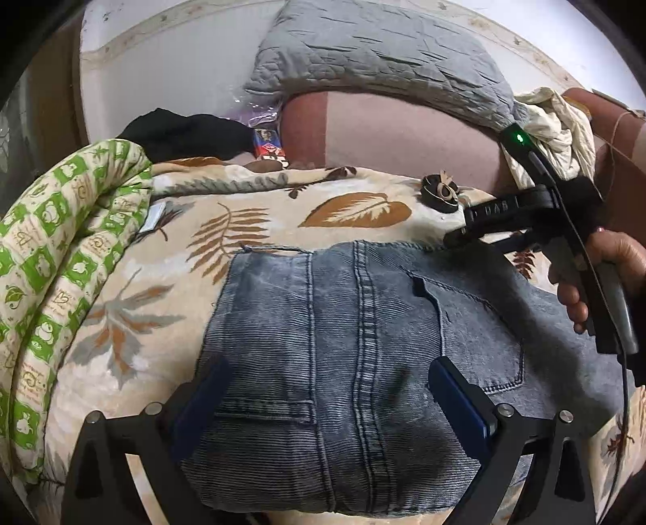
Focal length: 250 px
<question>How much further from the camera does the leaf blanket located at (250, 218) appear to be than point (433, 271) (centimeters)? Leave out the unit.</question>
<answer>10.2</answer>
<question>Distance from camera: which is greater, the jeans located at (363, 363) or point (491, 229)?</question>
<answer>point (491, 229)</answer>
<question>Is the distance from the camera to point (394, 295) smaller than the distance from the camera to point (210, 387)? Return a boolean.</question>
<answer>False</answer>
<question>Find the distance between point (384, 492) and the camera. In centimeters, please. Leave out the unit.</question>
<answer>8.0</answer>
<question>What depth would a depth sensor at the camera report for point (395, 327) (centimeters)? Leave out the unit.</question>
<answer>14.7</answer>
